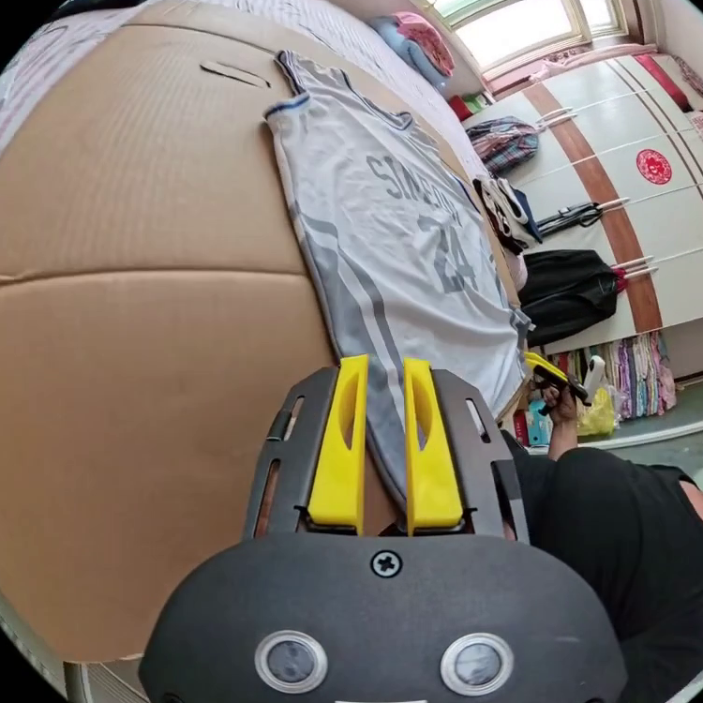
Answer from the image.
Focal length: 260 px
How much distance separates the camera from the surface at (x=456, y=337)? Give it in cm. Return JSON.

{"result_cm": 38.5}

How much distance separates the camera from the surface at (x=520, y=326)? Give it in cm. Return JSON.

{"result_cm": 61.9}

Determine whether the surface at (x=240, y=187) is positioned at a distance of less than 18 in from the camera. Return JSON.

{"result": true}

